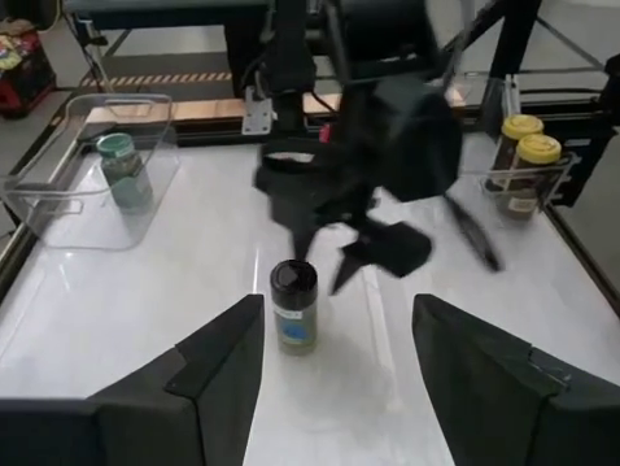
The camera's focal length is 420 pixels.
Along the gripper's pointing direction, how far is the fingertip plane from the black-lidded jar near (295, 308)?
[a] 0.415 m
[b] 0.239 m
b
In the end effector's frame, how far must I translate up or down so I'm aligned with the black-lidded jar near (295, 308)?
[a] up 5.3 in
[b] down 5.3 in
b
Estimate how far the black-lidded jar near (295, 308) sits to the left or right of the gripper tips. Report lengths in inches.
Left 0.7 in
